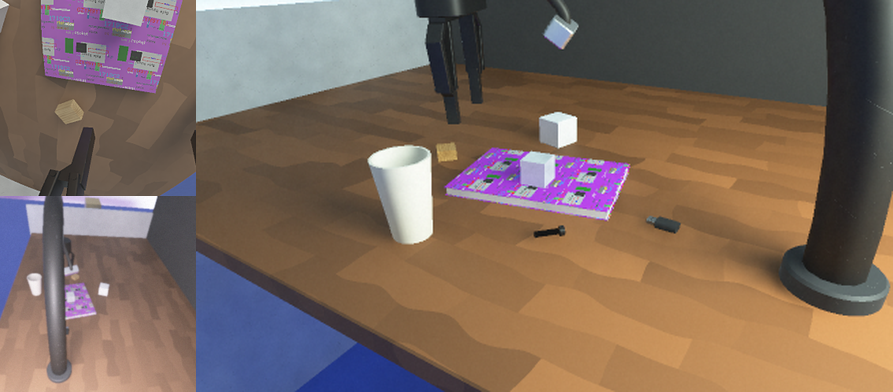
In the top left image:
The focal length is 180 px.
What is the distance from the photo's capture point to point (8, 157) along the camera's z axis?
516 millimetres

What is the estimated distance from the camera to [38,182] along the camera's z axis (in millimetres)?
606

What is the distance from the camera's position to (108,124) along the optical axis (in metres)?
0.310

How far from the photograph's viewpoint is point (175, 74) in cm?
22.2

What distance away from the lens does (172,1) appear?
0.153m

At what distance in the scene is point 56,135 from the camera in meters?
0.364

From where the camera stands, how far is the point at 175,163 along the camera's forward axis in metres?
0.366
